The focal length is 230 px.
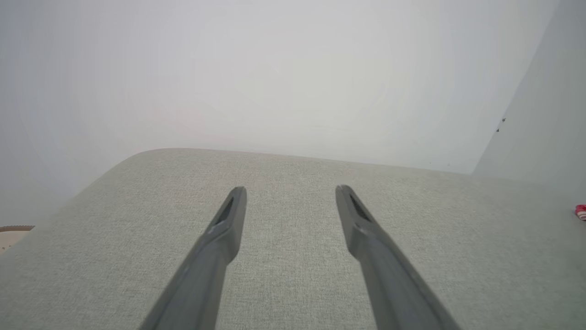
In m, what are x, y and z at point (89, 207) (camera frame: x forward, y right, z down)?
(0.321, -0.298, 0.075)

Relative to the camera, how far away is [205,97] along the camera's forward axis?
628 mm

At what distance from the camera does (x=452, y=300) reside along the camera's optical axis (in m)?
0.232

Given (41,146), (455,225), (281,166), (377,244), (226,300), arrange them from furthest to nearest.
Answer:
(41,146) > (281,166) > (455,225) > (226,300) > (377,244)

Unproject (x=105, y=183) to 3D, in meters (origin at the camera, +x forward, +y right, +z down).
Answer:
(0.382, -0.325, 0.046)

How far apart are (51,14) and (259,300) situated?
0.769 metres

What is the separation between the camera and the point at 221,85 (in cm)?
61.7

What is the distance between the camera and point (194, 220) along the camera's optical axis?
305mm

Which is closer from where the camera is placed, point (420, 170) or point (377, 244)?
point (377, 244)

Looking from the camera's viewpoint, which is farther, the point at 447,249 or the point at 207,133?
the point at 207,133

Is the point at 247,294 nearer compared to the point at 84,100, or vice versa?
the point at 247,294

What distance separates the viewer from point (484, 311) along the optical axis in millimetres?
224

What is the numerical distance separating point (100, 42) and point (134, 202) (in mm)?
475

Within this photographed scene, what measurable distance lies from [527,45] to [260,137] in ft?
2.732

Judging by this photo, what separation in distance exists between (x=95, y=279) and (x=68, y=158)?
2.238 feet

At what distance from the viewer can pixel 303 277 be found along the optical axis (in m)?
0.240

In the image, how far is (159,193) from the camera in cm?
35.7

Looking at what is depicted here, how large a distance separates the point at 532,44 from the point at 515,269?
72.1 centimetres

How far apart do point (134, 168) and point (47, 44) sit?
44.7cm

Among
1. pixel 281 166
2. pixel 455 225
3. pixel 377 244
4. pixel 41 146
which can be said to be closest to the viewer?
pixel 377 244

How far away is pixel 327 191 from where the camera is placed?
0.387 metres

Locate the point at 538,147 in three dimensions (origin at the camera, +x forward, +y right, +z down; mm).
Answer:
(781, 903, -31)

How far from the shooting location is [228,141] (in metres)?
0.687
